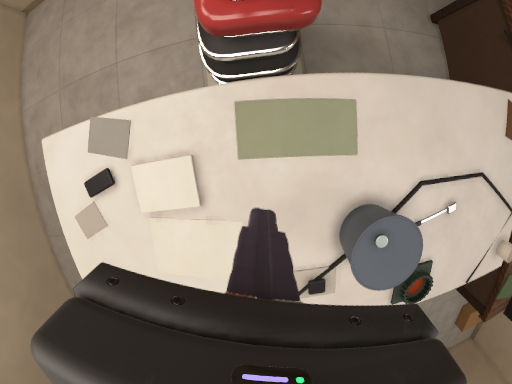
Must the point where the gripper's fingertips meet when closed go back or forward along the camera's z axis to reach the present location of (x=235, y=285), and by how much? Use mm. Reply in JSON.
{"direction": "back", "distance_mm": 112}

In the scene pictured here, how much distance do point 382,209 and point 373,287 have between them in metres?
0.21

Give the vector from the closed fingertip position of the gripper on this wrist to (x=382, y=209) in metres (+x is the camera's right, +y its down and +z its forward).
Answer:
(0.338, 0.021, 0.366)

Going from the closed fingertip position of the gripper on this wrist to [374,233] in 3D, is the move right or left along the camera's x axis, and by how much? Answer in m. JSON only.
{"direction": "right", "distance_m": 0.272}

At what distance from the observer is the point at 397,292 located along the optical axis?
0.73 meters

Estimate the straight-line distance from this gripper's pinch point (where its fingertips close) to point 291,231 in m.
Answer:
0.50

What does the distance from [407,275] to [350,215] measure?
24.2 cm

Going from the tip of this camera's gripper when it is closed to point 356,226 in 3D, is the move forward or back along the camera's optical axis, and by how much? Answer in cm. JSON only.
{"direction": "forward", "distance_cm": 35.3}

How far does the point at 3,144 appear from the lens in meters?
1.11

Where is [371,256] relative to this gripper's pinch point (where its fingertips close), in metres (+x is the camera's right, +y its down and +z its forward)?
(0.273, 0.129, 0.298)

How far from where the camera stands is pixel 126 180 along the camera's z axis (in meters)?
0.66

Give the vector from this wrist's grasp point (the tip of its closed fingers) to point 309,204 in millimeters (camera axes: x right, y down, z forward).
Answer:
(150, 10, 460)

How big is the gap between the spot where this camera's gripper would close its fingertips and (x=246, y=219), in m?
0.48

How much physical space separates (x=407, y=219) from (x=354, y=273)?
0.18 m

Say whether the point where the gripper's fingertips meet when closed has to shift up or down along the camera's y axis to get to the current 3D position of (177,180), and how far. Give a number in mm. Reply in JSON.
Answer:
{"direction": "up", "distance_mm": 59}

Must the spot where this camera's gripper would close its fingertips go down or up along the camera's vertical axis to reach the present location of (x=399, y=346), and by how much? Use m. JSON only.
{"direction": "down", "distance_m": 0.022}

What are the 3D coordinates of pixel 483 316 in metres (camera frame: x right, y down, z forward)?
(1.516, 0.829, 0.874)

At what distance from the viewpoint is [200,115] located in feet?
2.00

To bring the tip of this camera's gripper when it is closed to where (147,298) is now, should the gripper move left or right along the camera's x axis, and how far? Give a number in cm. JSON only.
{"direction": "left", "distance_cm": 3.9}

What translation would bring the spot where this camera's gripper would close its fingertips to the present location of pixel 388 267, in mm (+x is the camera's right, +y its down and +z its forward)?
(327, 163, 297)
